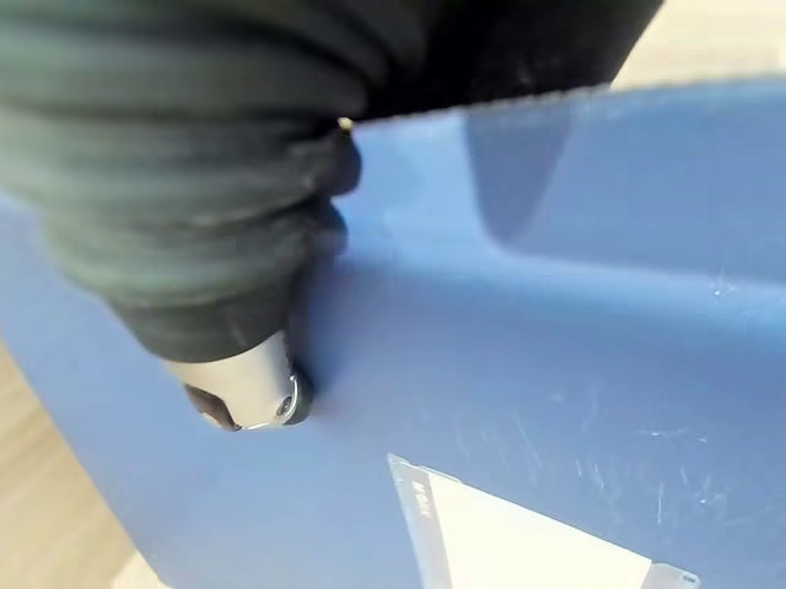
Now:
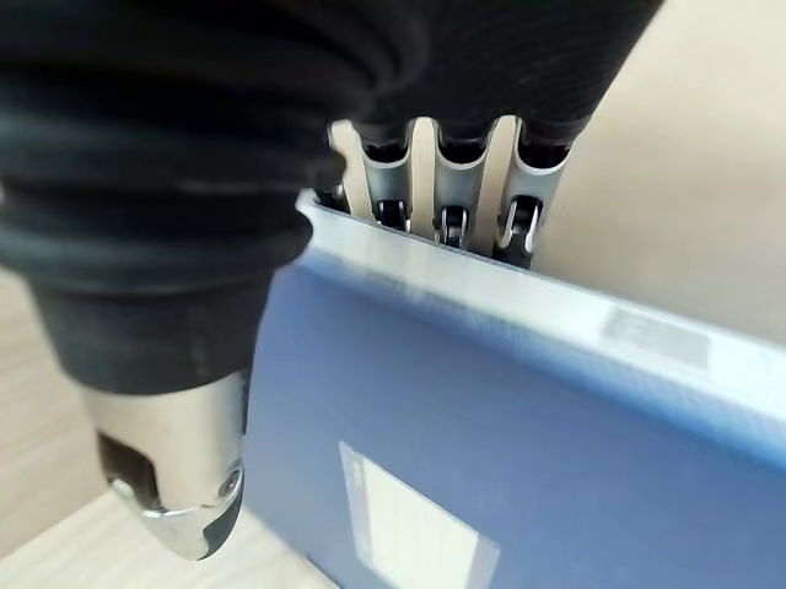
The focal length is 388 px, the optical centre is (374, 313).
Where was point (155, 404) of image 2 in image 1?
on the gripper
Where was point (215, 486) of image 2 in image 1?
on the gripper
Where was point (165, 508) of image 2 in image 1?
on the gripper
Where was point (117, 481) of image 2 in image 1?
on the gripper
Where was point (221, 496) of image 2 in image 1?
on the gripper
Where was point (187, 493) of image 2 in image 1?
on the gripper
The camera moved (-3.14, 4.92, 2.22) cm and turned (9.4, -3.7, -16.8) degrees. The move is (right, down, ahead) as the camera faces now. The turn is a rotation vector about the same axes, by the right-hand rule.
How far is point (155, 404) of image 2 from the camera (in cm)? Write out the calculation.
In image 1: it moves with the camera, so can't triangulate
Depth ≈ 6.0 cm
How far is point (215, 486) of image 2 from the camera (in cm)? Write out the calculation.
In image 1: it moves with the camera, so can't triangulate
Depth ≈ 7.7 cm
